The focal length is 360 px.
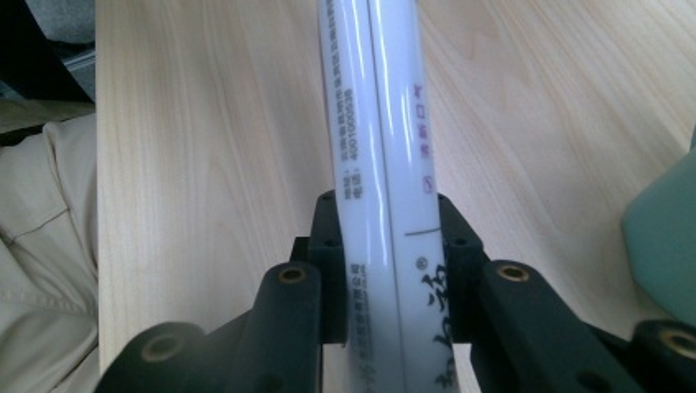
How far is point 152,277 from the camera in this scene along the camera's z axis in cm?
18.5

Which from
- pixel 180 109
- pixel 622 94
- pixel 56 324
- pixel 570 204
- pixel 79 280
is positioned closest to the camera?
pixel 570 204

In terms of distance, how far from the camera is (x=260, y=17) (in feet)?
0.829

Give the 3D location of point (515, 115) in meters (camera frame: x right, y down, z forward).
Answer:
(0.093, -0.045, 0.198)

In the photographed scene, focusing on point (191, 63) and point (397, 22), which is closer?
point (397, 22)

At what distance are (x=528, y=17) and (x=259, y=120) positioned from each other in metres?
0.182

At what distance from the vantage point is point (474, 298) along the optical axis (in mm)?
73

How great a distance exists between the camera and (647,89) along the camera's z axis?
196mm

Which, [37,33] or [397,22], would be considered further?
[37,33]

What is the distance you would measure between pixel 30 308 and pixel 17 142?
6.36 inches

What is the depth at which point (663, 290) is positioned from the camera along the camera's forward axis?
5.60 inches

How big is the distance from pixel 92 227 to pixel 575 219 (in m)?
0.339

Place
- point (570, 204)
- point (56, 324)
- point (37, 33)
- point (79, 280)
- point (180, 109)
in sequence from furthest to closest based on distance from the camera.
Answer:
1. point (37, 33)
2. point (79, 280)
3. point (56, 324)
4. point (180, 109)
5. point (570, 204)

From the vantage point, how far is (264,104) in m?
0.221

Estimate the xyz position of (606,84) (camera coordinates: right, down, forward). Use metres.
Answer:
(0.146, -0.063, 0.200)

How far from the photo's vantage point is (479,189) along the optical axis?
184 mm

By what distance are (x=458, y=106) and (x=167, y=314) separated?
19.1 cm

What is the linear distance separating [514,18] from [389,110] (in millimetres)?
211

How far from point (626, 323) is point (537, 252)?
0.044 metres

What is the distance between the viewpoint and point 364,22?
0.227ft

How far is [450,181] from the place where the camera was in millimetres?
188

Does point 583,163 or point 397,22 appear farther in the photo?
point 583,163

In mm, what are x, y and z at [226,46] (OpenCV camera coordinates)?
(-83, -103, 244)
